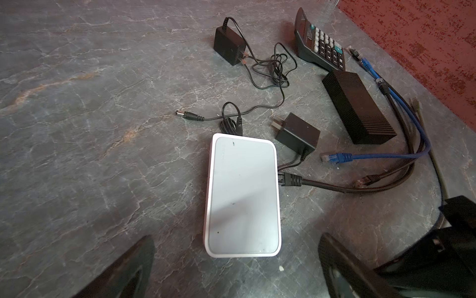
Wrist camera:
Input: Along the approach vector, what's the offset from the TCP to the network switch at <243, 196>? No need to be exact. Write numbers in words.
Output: six centimetres
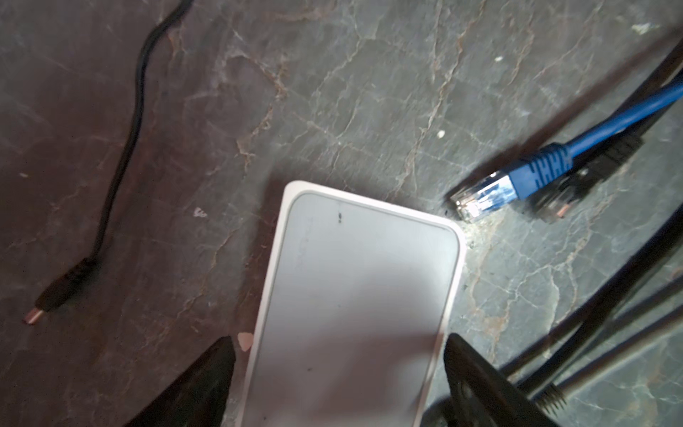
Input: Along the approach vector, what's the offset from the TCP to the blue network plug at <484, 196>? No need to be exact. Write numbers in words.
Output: three centimetres
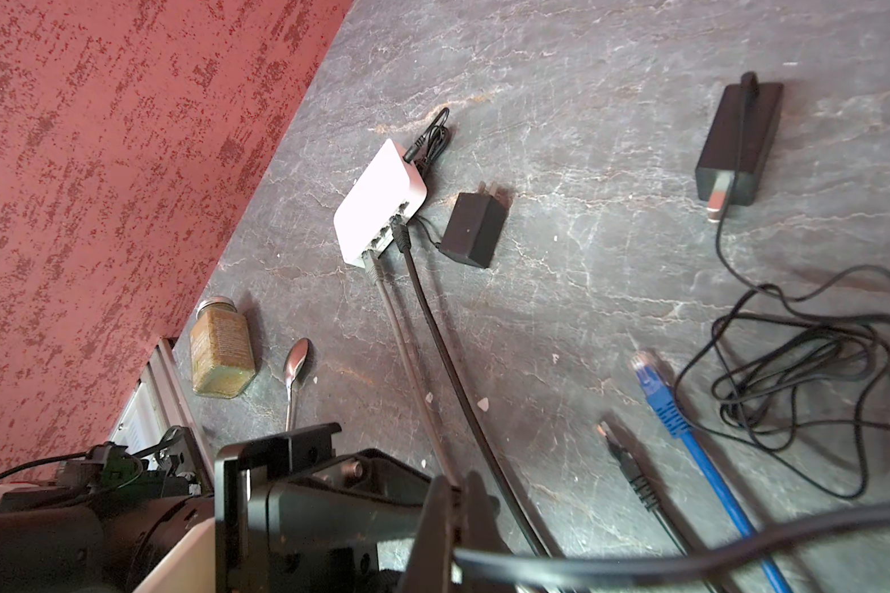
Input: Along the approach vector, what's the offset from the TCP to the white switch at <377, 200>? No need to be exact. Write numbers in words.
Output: twenty-nine centimetres
